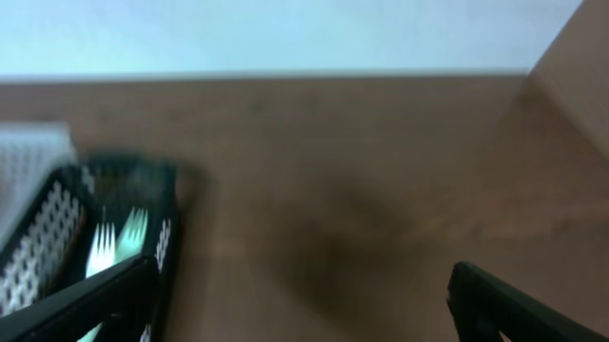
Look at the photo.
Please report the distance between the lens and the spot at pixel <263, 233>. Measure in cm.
37 cm.
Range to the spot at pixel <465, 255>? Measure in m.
0.37 m.
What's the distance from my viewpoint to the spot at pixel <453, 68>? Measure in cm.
60 cm.
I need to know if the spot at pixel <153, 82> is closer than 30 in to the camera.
Yes.
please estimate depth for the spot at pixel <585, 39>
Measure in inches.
20 in.
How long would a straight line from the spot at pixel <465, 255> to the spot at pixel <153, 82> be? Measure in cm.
56 cm.
